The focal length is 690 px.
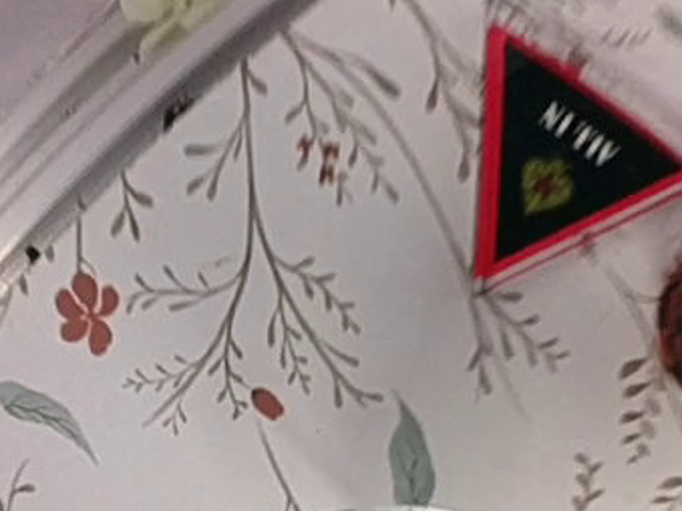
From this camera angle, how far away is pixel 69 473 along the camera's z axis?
0.507ft

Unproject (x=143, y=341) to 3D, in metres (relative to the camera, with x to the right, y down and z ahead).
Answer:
(-0.046, 0.019, 0.155)

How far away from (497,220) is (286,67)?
6.0cm

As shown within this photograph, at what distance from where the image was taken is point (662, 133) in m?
0.15

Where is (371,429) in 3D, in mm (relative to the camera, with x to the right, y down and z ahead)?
(7, 39, 151)

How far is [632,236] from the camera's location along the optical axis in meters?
0.15

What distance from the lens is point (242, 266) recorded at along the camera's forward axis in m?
0.15

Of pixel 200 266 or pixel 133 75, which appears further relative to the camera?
pixel 133 75

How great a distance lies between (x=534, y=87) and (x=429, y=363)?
67mm

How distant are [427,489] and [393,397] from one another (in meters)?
0.02

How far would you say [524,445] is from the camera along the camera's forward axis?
0.489 feet

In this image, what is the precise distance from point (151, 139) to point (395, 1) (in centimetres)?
6.8

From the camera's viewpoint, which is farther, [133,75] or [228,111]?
[133,75]

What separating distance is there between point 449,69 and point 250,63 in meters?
0.05

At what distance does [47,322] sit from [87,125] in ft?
0.18

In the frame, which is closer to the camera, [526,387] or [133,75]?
[526,387]

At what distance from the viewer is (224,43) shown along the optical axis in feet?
0.56

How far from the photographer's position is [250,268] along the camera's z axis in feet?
0.51

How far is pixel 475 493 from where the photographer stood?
149 millimetres

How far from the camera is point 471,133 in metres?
0.15

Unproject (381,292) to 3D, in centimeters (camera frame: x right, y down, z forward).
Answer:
(0.9, 0.8, 15.3)
